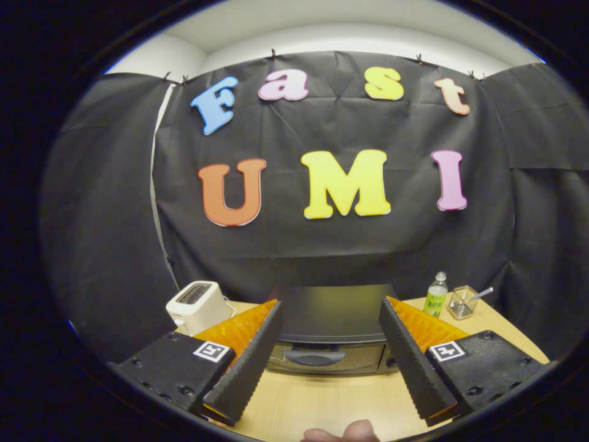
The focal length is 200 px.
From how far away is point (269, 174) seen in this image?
0.80 meters

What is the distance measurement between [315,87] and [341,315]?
103.0cm

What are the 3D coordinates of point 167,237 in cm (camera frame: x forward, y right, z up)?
(85.0, -63.7, -8.4)

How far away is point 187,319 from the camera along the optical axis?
41.5 cm

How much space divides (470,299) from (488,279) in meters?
0.49

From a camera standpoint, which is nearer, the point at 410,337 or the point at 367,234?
the point at 410,337

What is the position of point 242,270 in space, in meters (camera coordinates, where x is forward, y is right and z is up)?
(0.799, -0.225, -0.230)

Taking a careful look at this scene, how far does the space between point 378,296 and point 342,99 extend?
35.72 inches

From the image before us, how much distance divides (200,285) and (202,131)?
0.79 metres

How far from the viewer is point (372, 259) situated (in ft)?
2.36

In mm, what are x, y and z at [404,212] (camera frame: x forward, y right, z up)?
(711, 429, 42)

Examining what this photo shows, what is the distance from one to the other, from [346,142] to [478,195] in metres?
0.68

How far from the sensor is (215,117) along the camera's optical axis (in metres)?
0.82

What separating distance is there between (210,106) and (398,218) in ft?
3.64

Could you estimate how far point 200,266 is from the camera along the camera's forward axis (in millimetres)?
835

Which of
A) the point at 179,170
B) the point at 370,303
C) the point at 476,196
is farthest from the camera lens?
the point at 179,170

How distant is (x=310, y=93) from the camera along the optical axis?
0.76 metres

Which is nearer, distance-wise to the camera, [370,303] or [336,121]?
[370,303]

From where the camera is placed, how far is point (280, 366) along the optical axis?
0.32 m

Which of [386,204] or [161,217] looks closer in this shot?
[386,204]

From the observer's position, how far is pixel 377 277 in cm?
72.0

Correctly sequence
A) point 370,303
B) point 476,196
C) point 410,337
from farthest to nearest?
point 476,196 > point 370,303 > point 410,337

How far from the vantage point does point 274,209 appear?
795 millimetres
